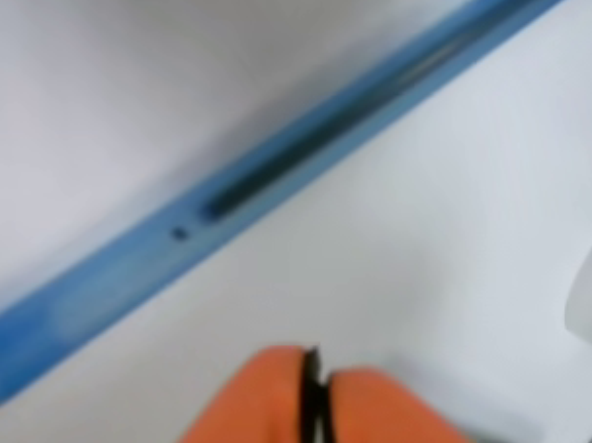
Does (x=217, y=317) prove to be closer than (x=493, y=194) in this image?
Yes

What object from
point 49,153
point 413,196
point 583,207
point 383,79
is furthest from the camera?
point 583,207

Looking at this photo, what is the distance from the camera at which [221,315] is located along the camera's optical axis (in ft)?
0.33

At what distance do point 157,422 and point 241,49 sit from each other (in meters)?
0.06

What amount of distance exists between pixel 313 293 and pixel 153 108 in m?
0.05

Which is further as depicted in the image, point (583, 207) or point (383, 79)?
point (583, 207)

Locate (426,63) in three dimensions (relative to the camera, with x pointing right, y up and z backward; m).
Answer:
(0.019, 0.024, -0.097)

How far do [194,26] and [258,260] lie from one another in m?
0.04

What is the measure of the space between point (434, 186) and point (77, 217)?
0.213ft

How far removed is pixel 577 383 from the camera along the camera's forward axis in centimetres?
22.4

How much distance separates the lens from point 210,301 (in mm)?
98

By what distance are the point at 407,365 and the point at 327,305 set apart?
0.04 m

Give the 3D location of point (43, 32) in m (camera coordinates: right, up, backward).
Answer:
(-0.024, 0.019, -0.068)

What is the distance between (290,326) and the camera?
0.11 meters

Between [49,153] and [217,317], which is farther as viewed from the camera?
[217,317]

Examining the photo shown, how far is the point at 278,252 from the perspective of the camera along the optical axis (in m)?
0.10

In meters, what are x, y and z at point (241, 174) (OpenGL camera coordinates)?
(-0.007, 0.006, -0.087)

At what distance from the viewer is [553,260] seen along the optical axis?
0.17 metres

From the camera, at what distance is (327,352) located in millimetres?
123

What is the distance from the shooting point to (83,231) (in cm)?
8.1

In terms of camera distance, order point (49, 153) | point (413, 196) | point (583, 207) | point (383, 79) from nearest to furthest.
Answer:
point (49, 153), point (383, 79), point (413, 196), point (583, 207)

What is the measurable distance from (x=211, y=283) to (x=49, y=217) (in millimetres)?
27

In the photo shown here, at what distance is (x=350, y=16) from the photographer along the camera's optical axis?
3.54 inches
